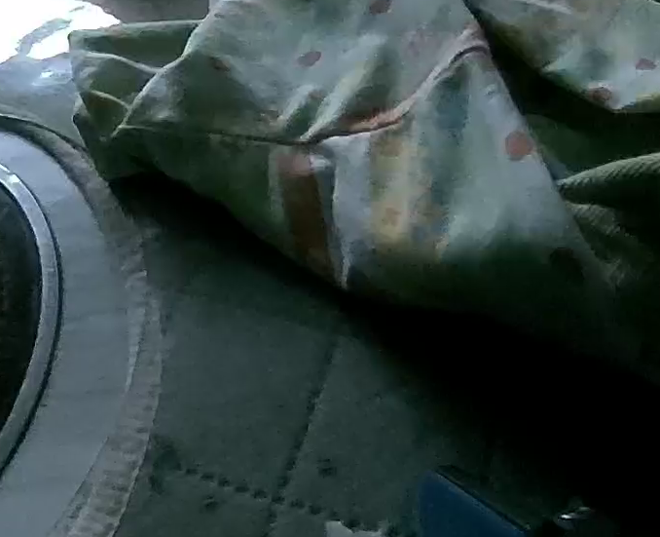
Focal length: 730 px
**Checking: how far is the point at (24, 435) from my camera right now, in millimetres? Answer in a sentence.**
The depth of the point at (24, 435) is 192 mm.

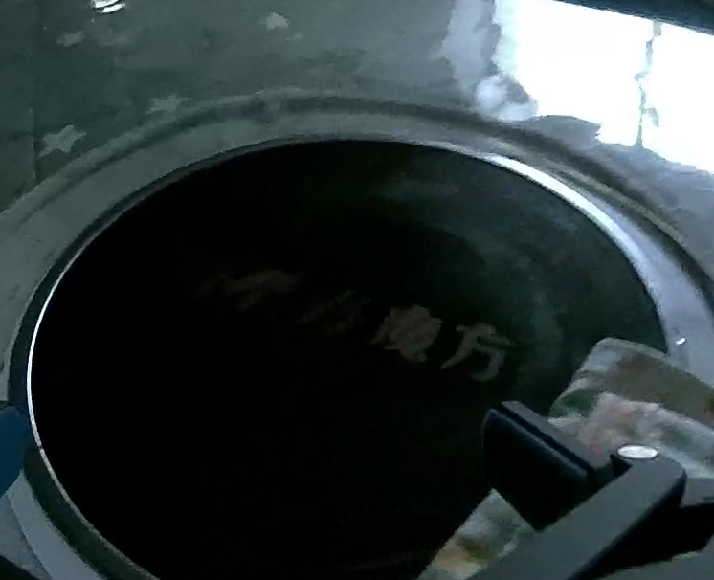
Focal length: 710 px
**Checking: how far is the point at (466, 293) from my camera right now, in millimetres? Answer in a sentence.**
The depth of the point at (466, 293) is 259 mm.

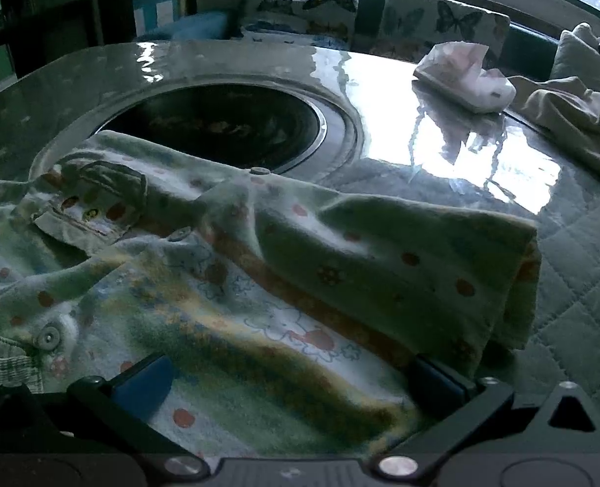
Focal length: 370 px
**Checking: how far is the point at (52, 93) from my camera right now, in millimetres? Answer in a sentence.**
The depth of the point at (52, 93) is 444 mm.

